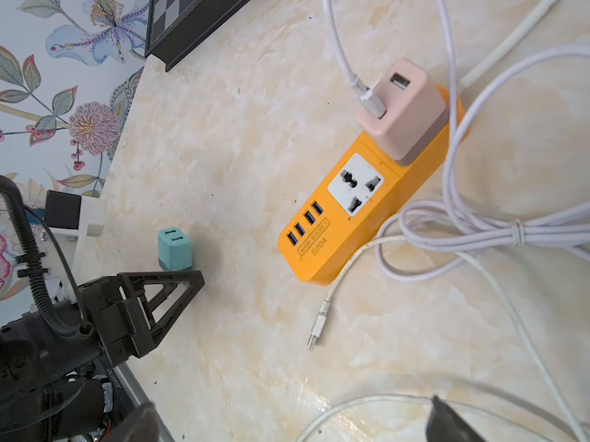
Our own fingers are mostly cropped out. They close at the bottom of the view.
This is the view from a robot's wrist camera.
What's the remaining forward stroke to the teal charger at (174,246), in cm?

roughly 24.3 cm

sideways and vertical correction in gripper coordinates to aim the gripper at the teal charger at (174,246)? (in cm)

left by 13.0 cm, down by 6.8 cm

